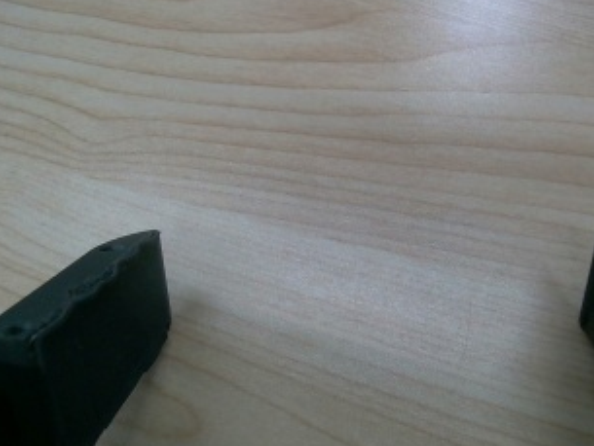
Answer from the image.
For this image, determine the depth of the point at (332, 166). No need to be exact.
Approximately 11cm.
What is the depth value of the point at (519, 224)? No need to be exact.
Approximately 10cm.
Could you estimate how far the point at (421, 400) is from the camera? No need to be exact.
Approximately 9cm.
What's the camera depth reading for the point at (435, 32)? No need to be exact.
Approximately 13cm.
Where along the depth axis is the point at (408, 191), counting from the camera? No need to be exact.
Approximately 11cm.
